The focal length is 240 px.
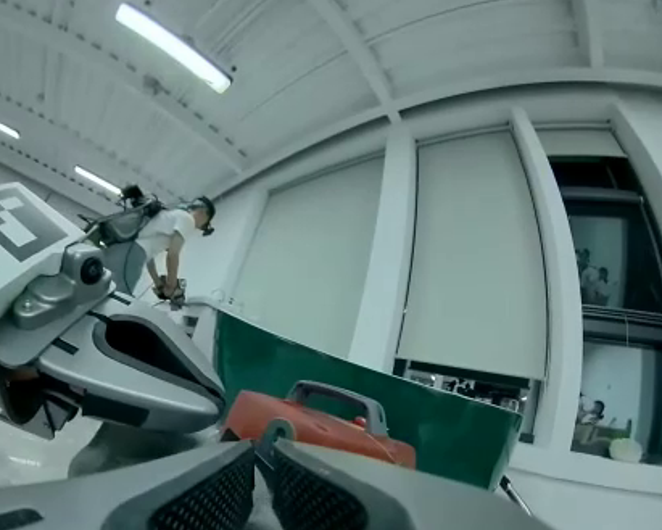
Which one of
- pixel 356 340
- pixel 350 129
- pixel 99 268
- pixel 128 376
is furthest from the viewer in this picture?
pixel 350 129

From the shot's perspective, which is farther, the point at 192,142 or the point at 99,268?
the point at 192,142

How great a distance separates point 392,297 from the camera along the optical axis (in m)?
1.36

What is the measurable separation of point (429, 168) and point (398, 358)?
1457 millimetres

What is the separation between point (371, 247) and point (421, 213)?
0.42 m

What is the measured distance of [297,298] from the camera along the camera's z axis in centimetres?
189.7

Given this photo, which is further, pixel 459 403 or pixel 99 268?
pixel 459 403

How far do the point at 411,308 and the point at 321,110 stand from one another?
6.598 ft

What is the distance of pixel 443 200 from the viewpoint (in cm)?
170.8

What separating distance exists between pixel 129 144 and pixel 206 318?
10.906 feet

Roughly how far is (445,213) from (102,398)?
6.084ft

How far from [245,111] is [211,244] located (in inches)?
63.35

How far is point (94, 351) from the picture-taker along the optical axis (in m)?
0.08

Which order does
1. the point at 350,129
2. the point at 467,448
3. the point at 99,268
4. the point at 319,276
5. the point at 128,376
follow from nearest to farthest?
the point at 128,376
the point at 99,268
the point at 467,448
the point at 319,276
the point at 350,129

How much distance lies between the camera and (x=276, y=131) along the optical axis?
2566 millimetres

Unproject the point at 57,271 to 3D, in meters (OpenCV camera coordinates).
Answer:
(-0.151, -0.006, 0.084)

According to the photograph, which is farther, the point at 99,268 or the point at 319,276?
the point at 319,276

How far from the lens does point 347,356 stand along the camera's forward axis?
1444 mm

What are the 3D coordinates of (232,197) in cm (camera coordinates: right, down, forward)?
(-132.8, -99.9, 324.1)

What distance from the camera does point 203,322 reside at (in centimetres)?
136.8

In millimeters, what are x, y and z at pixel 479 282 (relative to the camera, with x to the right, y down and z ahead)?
(822, 68, 1312)

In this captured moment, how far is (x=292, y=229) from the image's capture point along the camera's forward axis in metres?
2.39

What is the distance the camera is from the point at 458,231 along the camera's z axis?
60.61 inches
